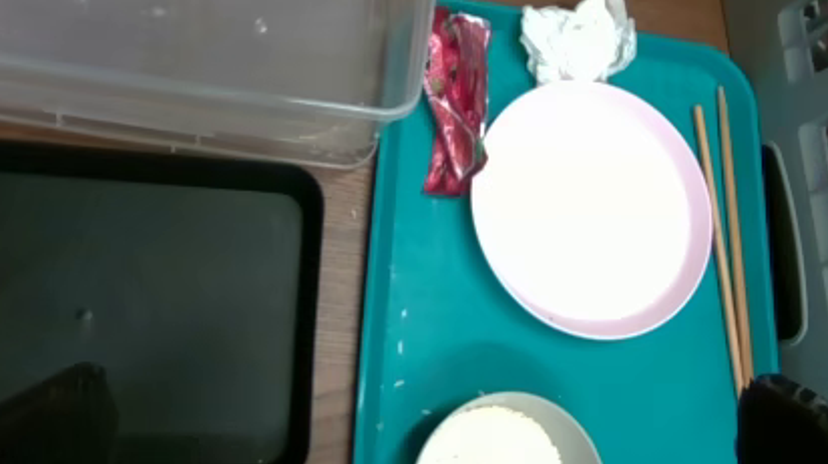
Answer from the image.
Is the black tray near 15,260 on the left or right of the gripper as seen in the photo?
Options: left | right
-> left
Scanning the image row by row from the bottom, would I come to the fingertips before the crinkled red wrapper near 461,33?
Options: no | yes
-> yes
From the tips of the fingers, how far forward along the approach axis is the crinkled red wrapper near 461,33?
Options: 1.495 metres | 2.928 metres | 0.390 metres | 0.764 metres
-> 0.390 metres
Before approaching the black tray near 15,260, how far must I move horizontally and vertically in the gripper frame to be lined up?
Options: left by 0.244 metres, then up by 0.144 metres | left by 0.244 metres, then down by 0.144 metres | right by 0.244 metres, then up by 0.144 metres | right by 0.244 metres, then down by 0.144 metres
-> left by 0.244 metres, then down by 0.144 metres
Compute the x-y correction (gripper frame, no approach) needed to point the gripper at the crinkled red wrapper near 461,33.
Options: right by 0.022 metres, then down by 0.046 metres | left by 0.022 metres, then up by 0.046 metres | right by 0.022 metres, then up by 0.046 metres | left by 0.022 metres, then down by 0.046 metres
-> right by 0.022 metres, then down by 0.046 metres
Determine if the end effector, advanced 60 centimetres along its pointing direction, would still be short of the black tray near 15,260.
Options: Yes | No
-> No
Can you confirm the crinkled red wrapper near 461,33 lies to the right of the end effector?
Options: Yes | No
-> Yes
